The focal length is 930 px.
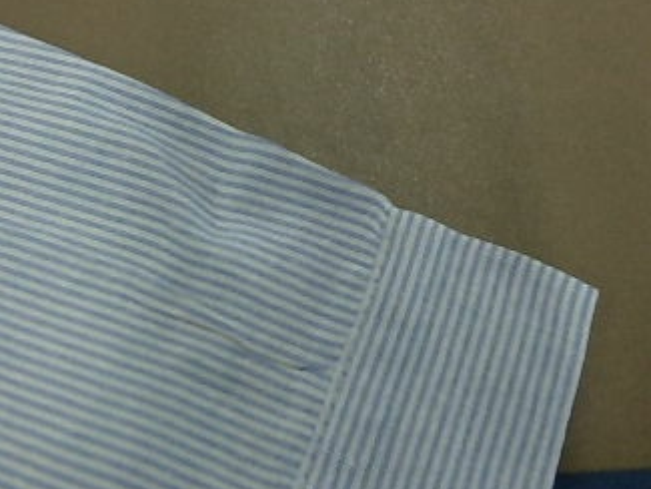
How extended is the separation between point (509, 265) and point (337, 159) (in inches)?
1.71

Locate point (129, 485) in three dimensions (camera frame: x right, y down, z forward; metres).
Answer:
(-0.037, 0.046, 0.180)

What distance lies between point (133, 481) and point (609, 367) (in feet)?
0.310

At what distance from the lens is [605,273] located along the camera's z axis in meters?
0.189

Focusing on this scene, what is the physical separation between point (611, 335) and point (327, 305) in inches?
2.23

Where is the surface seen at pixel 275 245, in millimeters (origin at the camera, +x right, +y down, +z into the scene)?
(-11, 0, 195)

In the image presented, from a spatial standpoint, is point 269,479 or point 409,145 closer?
point 269,479

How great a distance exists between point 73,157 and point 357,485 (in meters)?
0.094

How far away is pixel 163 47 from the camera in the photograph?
0.704ft

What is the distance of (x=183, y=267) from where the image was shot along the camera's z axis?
0.641 feet

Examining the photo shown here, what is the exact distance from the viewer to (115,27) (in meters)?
0.218

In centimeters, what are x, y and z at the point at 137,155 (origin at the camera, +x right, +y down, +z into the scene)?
(-4.2, -2.0, 20.5)

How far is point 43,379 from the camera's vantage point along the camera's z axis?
18.9 cm

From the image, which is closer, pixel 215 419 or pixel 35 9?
pixel 215 419

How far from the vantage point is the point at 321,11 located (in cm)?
21.5

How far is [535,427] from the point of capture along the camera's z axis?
18.0 centimetres

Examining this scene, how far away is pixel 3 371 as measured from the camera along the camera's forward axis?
0.623 feet

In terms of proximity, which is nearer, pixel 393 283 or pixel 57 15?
pixel 393 283

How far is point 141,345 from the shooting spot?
7.49 inches

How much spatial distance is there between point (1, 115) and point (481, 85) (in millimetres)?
110

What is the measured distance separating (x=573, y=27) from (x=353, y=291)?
0.080 metres
